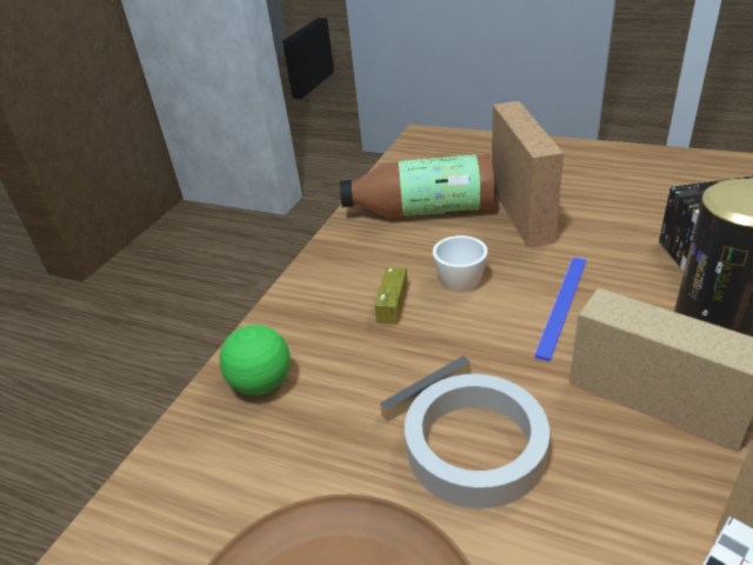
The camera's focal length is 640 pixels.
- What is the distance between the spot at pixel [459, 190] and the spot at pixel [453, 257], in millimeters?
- 93mm
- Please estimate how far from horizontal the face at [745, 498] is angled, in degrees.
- 90 deg
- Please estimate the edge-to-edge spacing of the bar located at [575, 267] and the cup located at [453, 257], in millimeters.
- 71mm
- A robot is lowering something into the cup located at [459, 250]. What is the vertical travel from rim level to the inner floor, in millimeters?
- 31mm
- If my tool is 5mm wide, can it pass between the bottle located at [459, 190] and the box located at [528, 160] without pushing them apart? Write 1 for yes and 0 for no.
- 1
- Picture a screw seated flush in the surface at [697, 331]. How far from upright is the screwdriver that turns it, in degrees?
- 0 deg
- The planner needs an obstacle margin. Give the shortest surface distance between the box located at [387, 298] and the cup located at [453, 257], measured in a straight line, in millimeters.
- 27mm
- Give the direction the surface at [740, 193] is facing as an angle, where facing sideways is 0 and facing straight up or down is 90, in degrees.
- 90 deg
